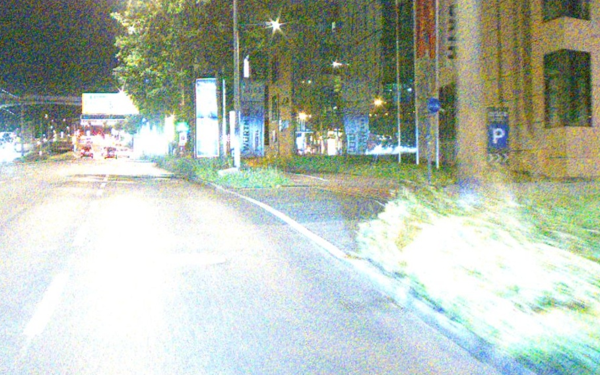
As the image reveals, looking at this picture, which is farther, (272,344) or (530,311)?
(272,344)

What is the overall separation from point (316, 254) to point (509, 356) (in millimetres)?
6247

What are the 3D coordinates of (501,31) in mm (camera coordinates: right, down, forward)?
(7306, -5453, 39602)

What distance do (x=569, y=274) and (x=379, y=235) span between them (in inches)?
190

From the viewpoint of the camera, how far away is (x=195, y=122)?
57.8m

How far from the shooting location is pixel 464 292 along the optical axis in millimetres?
8164

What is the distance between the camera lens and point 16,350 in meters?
7.14

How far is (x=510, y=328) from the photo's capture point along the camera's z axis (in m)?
7.12

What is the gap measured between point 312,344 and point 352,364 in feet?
2.05

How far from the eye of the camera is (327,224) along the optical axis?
16.4 meters

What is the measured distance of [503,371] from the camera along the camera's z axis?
23.4ft

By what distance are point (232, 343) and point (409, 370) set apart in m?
1.35

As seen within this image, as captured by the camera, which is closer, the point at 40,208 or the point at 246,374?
the point at 246,374

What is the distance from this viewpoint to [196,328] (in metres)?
8.19

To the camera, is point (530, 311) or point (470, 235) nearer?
point (530, 311)

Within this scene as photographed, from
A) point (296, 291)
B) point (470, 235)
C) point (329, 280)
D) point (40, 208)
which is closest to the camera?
point (470, 235)

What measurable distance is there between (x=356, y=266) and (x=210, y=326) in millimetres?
3920

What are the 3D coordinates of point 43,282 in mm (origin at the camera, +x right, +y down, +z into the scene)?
(-2498, 881, 10248)

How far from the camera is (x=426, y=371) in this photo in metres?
6.95

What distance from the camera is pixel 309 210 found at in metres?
19.1

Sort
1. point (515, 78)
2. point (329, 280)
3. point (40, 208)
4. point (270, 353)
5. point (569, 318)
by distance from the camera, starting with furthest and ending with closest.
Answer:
1. point (515, 78)
2. point (40, 208)
3. point (329, 280)
4. point (270, 353)
5. point (569, 318)

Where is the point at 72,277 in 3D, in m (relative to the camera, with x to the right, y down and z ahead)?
(-2.29, 0.87, 10.62)

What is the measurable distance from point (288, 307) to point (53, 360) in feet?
9.03
